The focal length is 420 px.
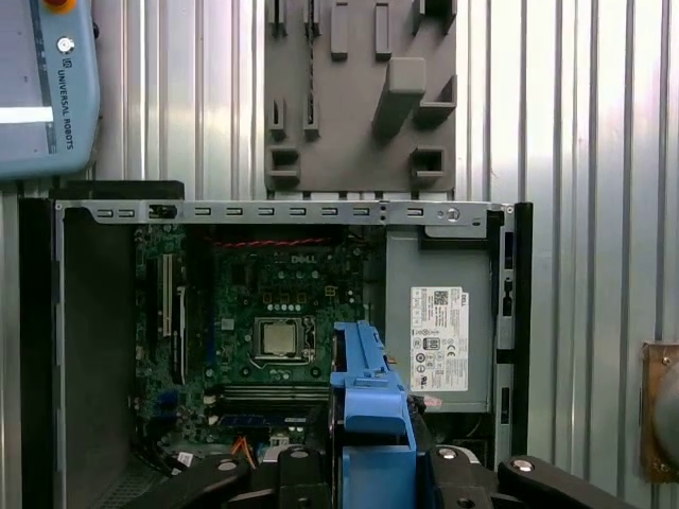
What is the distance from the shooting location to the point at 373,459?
4.66 inches

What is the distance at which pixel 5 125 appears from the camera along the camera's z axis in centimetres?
42.7

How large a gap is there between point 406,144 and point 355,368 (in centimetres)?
33.7

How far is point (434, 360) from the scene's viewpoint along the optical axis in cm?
30.9

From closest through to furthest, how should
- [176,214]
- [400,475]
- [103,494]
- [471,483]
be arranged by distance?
1. [471,483]
2. [400,475]
3. [176,214]
4. [103,494]

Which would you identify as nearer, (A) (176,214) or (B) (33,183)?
(A) (176,214)

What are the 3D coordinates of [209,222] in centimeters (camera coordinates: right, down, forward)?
(-9.0, -2.6, 29.0)

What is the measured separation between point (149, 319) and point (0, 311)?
0.179 meters

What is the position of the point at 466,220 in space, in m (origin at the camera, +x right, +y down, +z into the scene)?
(0.089, -0.028, 0.294)

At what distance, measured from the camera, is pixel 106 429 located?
37.8 cm

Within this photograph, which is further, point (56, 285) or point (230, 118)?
point (230, 118)

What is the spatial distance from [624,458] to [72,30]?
2.464 feet

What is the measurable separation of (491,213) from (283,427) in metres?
0.303

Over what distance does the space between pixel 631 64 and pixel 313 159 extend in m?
0.369

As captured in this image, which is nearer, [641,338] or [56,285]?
[56,285]

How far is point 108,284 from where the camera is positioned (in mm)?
382

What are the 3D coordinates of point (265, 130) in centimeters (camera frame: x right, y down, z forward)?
(-7.9, -13.7, 44.8)

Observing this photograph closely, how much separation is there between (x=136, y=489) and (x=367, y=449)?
384 millimetres

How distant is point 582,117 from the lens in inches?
18.15

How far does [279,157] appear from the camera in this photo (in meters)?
0.428

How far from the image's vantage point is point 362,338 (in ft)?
0.699

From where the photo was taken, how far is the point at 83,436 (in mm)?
330

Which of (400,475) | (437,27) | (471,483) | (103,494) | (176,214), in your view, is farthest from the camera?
(437,27)
